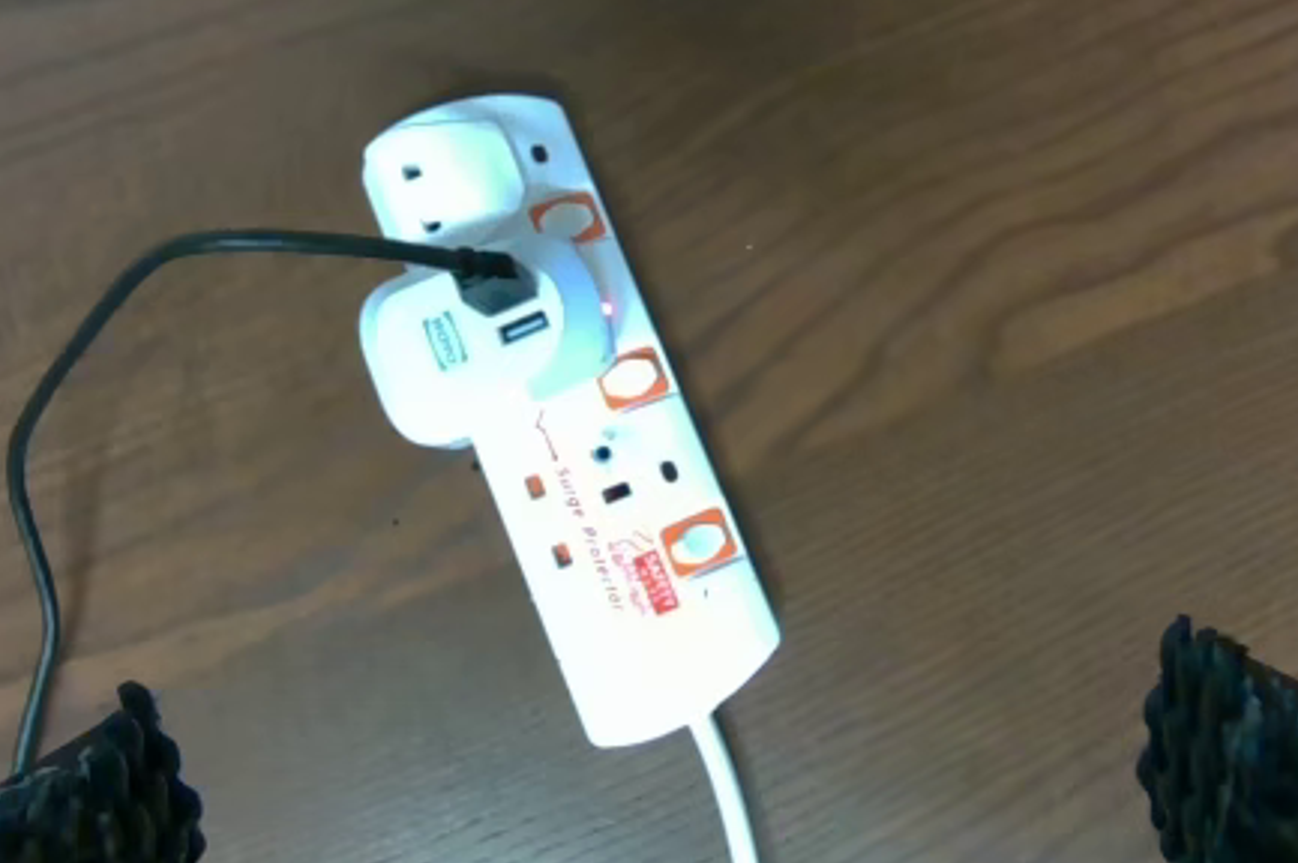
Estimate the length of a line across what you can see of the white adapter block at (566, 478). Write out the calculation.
Physical span ≈ 20.7 cm
Opposite edges: (415, 118), (672, 729)
Span in pixels = √((672 - 415)² + (729 - 118)²) = 663 px
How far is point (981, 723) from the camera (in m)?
0.312
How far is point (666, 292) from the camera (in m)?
0.332
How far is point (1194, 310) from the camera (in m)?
0.326
